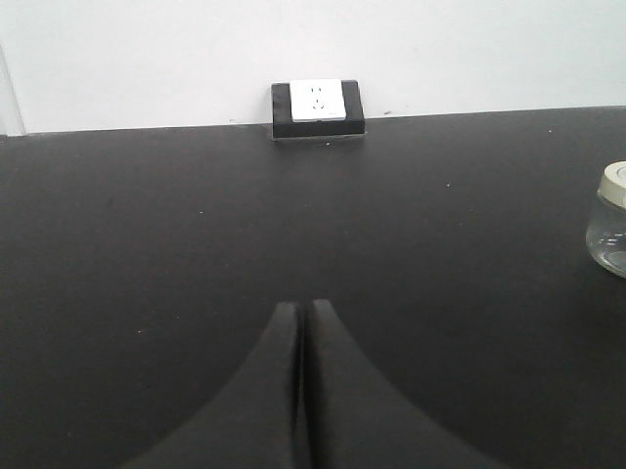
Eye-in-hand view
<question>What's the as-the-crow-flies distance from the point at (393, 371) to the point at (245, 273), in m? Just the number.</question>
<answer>0.163</answer>
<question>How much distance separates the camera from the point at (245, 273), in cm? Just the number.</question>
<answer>42.4</answer>
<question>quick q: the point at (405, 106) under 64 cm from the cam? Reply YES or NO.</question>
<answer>NO</answer>
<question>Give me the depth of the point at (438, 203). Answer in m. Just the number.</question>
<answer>0.536</answer>
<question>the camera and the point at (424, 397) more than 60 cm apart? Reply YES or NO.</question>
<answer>NO</answer>
